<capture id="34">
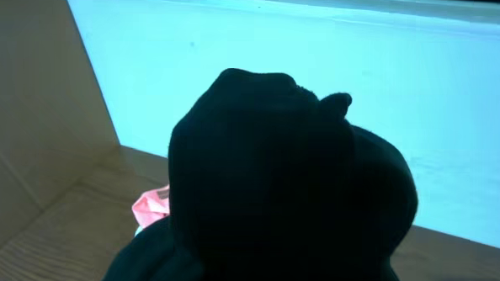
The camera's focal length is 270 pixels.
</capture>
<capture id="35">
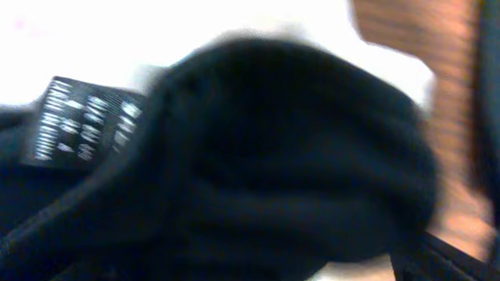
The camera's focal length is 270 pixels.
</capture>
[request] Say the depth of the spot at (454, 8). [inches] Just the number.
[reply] 4.0
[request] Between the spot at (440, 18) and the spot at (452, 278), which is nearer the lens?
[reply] spot at (452, 278)
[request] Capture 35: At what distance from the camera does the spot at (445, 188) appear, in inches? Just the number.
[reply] 4.2
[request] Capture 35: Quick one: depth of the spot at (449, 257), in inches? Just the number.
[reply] 2.6
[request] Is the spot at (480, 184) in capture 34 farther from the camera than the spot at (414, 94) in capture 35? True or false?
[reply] True.
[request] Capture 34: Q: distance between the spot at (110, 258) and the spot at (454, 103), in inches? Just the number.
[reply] 22.9
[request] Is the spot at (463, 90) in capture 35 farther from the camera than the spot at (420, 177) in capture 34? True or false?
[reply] False.
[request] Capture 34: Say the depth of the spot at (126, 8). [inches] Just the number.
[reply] 18.7
